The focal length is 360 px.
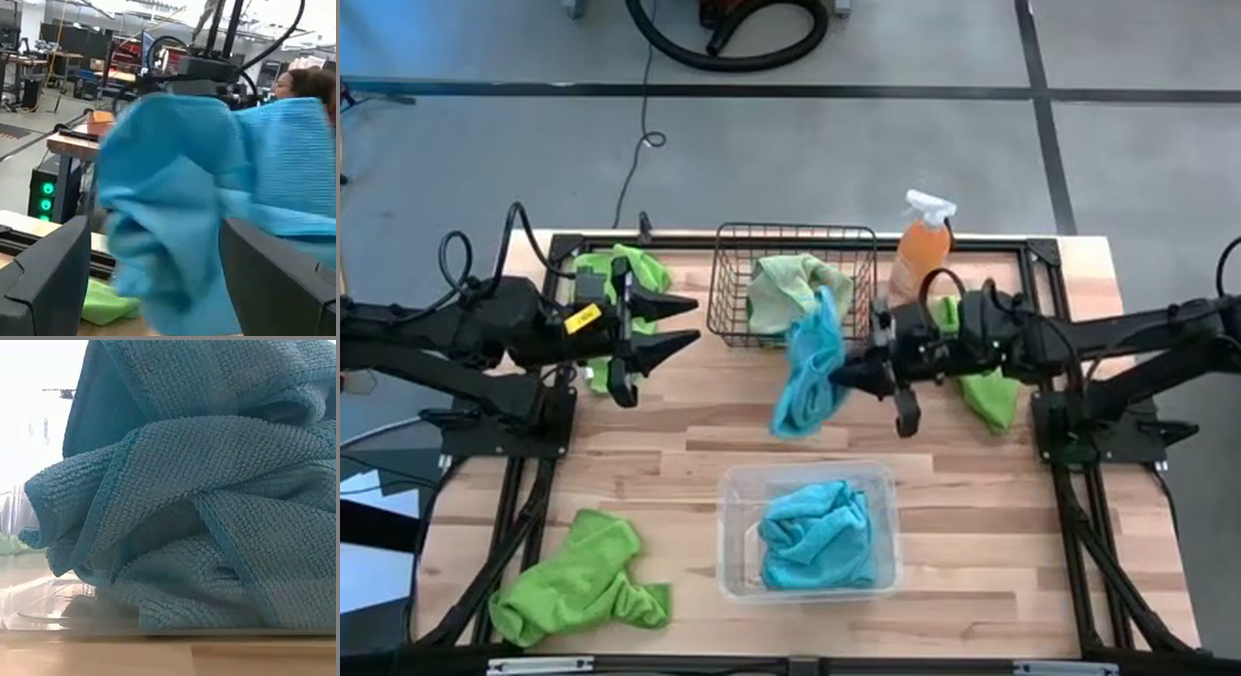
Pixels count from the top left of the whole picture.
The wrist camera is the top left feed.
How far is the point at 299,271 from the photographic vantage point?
0.241ft

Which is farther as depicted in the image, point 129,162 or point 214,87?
point 214,87

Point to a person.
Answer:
(313,87)

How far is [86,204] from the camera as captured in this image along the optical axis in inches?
105.72

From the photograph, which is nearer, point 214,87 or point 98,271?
point 214,87

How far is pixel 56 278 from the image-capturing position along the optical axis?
6.7cm

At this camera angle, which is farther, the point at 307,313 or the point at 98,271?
the point at 98,271

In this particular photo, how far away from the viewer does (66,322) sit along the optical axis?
7.5cm

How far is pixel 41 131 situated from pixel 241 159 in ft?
16.558

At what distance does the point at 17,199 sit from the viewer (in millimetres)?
2921

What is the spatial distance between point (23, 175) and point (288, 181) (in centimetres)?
353.5

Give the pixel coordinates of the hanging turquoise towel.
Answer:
(214,202)

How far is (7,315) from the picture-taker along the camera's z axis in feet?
0.153

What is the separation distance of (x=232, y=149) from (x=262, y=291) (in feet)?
0.445

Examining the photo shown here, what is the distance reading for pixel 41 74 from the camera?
18.298 feet

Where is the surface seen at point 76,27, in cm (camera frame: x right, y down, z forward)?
(-142.1, -218.6, 541.3)

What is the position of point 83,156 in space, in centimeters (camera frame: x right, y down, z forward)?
(-43.1, -5.6, 177.1)

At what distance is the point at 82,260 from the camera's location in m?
0.088
